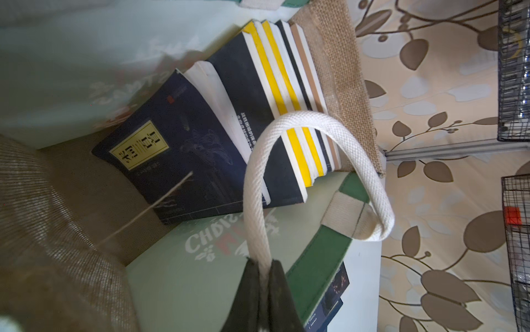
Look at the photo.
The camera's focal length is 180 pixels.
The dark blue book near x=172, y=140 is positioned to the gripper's left.
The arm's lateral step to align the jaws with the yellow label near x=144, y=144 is 13cm to the left.
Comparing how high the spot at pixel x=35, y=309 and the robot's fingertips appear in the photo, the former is lower.
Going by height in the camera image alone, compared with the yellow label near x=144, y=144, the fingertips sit lower.
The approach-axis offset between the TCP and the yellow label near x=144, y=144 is 13cm.
